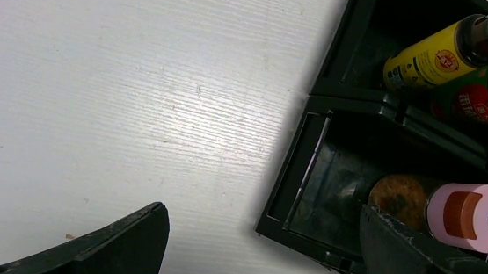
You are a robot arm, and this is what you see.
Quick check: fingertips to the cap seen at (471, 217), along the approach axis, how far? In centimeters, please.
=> The cap seen at (471, 217): 4.0 centimeters.
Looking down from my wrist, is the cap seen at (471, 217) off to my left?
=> No.
